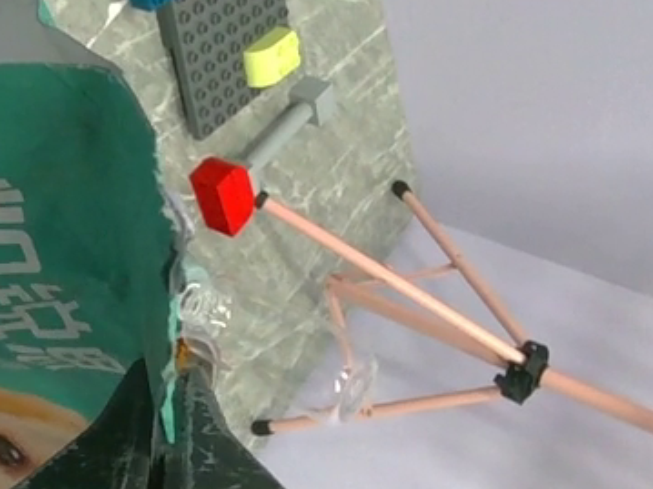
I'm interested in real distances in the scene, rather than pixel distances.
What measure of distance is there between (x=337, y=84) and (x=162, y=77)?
0.264 meters

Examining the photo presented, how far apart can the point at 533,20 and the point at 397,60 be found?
6.92 inches

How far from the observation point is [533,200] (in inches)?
39.43

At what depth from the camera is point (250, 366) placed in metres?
0.875

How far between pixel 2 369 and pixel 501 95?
77.4 centimetres

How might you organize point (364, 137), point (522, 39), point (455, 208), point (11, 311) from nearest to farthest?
point (11, 311) → point (522, 39) → point (364, 137) → point (455, 208)

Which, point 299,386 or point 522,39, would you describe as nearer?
point 522,39

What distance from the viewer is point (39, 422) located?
18.5 cm

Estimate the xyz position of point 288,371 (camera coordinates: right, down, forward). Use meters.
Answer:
(-0.049, 0.156, 0.957)

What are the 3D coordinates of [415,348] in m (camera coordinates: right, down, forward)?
(0.113, 0.138, 1.059)

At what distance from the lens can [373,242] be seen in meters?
1.039

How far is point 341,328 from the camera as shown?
93.9 centimetres

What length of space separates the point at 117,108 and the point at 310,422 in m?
0.852

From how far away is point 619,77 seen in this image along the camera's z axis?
78.5 cm

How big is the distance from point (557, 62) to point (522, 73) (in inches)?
1.64

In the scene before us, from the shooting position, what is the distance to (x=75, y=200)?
14.2cm

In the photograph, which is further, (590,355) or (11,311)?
(590,355)

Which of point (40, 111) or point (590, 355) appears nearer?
point (40, 111)

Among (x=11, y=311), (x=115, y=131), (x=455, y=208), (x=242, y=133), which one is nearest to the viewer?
(x=115, y=131)

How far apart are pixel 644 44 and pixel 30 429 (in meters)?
0.689

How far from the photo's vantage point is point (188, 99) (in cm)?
61.3

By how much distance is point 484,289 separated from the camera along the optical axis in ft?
2.869

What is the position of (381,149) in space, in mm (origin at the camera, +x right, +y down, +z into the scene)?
(61, -112, 965)
